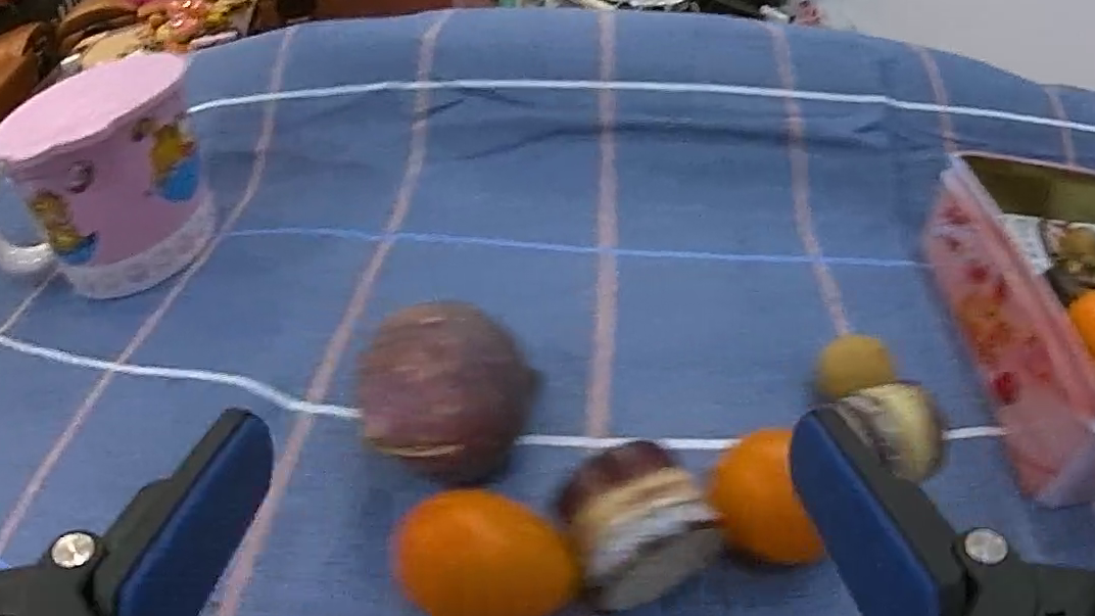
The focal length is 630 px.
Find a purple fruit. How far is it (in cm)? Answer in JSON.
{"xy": [446, 384], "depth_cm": 14.7}
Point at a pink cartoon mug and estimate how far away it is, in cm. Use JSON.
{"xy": [100, 153], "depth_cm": 20.0}
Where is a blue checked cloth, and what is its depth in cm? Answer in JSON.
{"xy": [674, 204], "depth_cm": 26.9}
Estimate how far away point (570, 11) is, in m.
0.316
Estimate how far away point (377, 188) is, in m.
0.286
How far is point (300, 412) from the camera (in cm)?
18.6
